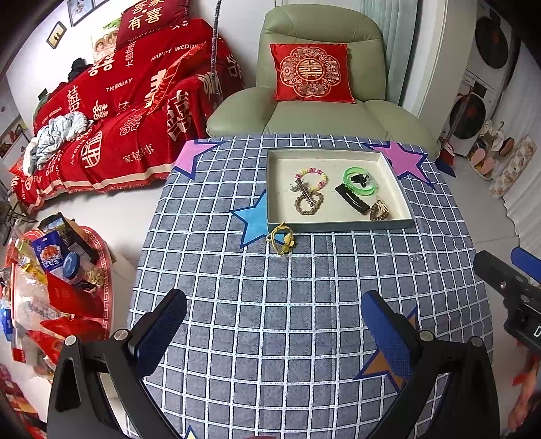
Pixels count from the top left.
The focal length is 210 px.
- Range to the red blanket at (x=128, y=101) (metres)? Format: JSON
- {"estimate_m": 0.965}
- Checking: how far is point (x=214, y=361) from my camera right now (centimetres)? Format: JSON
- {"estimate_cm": 14.4}
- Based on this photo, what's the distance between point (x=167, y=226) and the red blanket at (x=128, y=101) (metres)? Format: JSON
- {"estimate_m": 1.435}
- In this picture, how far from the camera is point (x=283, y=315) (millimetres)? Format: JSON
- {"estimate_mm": 164}
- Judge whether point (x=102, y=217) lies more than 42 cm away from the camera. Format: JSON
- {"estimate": true}
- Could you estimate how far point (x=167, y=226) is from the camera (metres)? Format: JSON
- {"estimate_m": 0.227}
